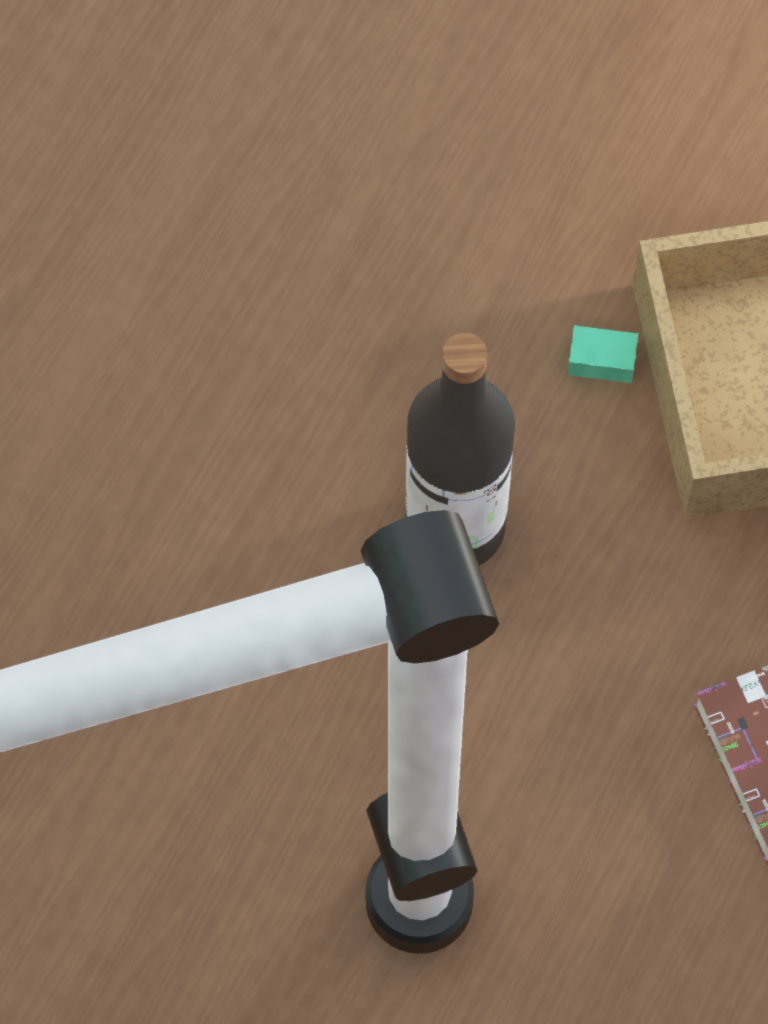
how far the block seen at (x=603, y=354) from the bottle seen at (x=462, y=446)
a: 0.15 m
b: 0.27 m

b: 0.27 m

please estimate depth for the block seen at (x=603, y=354)
a: 1.23 m
b: 2.51 m

b: 2.51 m

camera to the bottle seen at (x=462, y=446) distance pls
a: 2.27 m
b: 9.89 m
c: 1.09 m
d: 4.74 m

a: 2.27 m

What's the camera depth reading for the surface at (x=167, y=368)?
a: 4.04 m
b: 1.58 m
c: 0.99 m
d: 2.53 m

d: 2.53 m

how far away is the surface at (x=764, y=470) from the surface at (x=167, y=368)
a: 0.12 m
b: 0.92 m
c: 0.47 m
d: 0.24 m

c: 0.47 m

How far do you reckon the surface at (x=72, y=640) is from the surface at (x=449, y=439)?
a: 0.25 m
b: 0.36 m

b: 0.36 m

